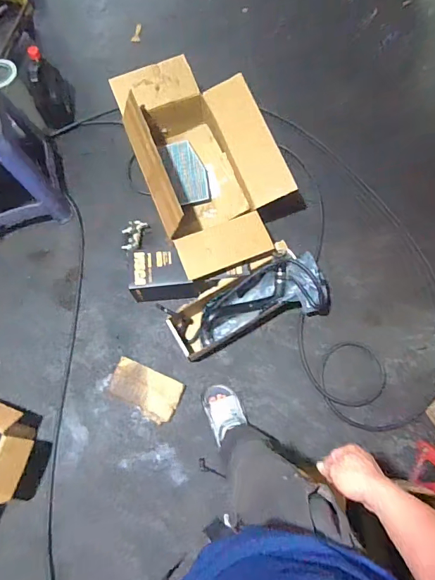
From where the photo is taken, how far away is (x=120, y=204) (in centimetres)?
171.9

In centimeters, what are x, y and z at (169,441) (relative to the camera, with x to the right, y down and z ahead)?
(-16.5, 52.4, 143.2)

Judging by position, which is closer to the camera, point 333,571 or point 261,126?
point 333,571

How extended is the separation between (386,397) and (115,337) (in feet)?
3.369

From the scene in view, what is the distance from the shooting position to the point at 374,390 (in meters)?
1.507

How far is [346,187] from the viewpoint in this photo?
5.420 feet

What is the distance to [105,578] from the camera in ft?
4.388

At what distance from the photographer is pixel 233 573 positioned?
1.451 ft

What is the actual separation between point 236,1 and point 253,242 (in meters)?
1.613

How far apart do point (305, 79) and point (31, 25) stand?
1.543 m

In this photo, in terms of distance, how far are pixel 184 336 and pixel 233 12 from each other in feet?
6.157

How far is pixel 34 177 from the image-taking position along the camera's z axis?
161.7cm

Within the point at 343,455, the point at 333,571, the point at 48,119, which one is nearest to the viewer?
the point at 333,571

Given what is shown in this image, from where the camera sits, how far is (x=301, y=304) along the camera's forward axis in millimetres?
1465

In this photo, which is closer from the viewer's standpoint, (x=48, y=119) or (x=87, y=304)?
(x=87, y=304)

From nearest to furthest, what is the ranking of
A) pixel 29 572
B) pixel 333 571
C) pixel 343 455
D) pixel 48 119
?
pixel 333 571 → pixel 343 455 → pixel 29 572 → pixel 48 119

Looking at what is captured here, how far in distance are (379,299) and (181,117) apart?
110.0 cm

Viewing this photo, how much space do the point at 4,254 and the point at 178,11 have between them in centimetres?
168.4

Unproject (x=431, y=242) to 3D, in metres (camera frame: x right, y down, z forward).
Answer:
(0.907, -0.201, 1.703)

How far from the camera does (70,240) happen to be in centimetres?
170.7

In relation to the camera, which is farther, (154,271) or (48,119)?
(48,119)

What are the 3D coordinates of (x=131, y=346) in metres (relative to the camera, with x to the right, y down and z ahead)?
(-0.323, 0.209, 1.530)

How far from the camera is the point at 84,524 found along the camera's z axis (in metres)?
1.384
